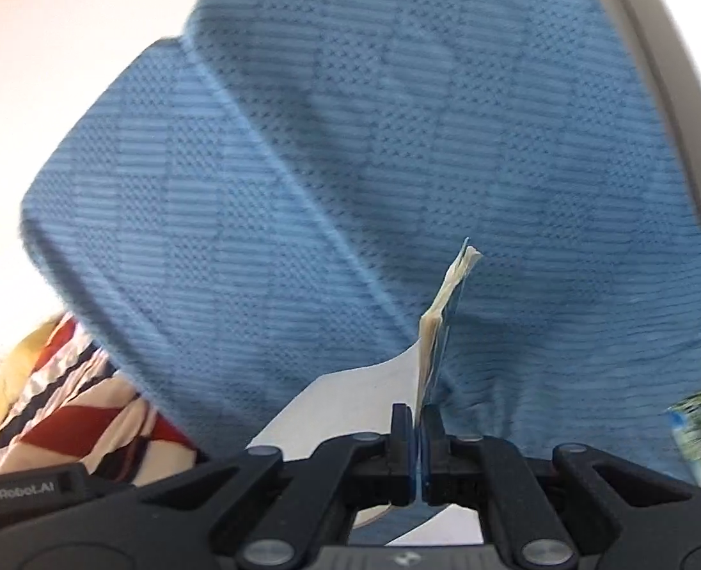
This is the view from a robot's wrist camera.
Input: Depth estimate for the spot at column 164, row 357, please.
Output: 0.576 m.
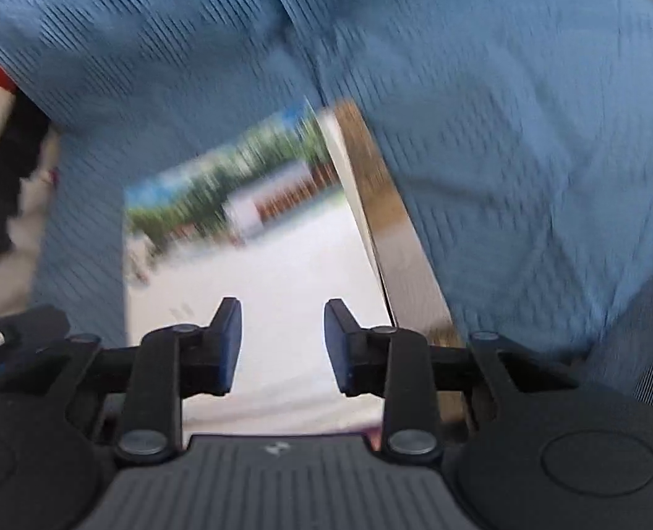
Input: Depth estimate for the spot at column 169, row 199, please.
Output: 0.366 m.
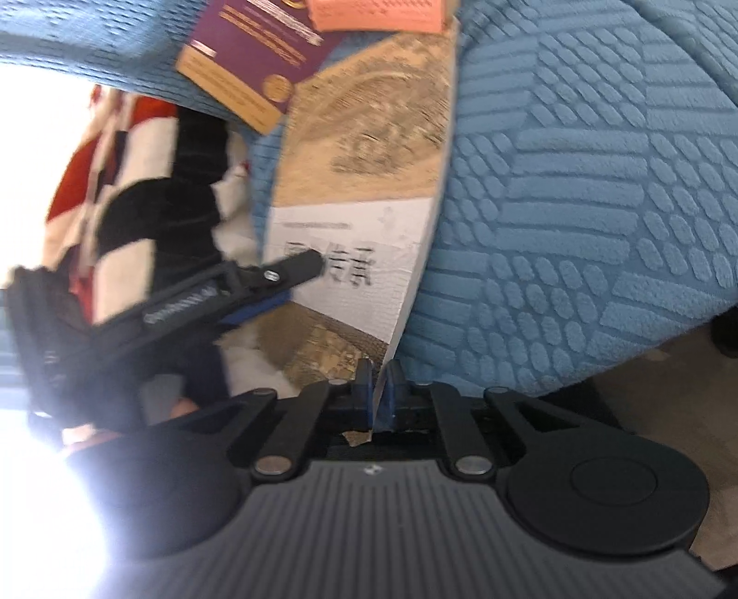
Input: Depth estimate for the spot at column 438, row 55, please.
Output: 0.175 m.
